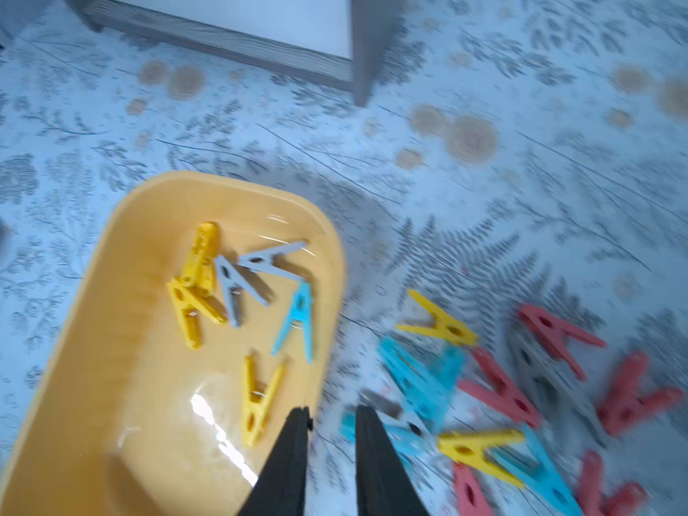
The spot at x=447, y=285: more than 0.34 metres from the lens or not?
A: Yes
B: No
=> B
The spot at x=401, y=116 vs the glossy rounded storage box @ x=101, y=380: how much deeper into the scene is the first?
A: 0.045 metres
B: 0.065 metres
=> B
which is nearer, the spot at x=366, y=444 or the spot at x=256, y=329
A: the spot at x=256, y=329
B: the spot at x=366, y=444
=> B
